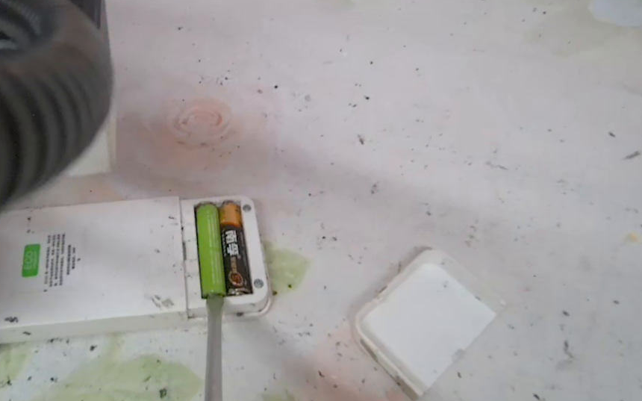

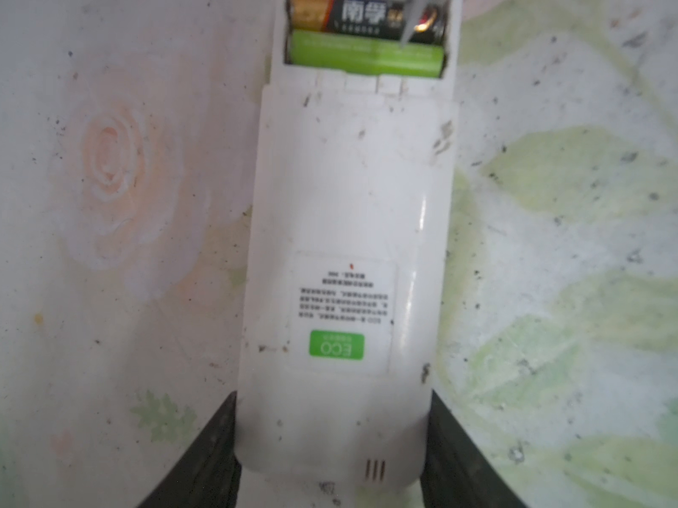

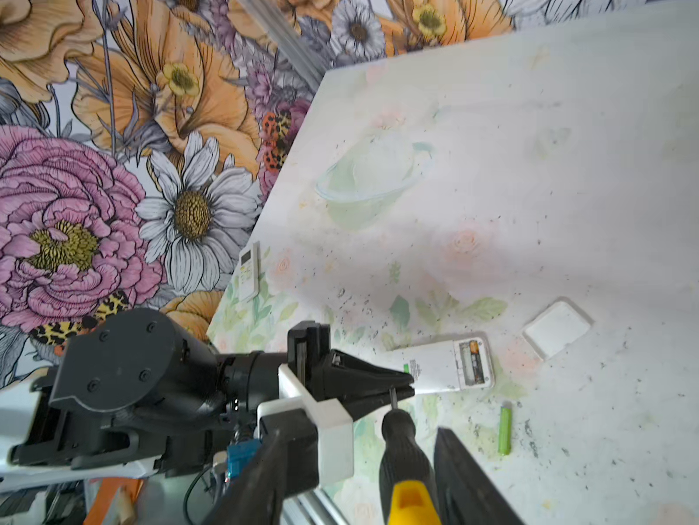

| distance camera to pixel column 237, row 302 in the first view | 8 inches. |
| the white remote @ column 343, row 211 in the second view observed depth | 3 inches. |
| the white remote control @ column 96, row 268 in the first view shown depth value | 8 inches. |
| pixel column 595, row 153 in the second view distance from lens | 3 inches. |
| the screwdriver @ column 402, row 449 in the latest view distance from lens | 5 inches. |
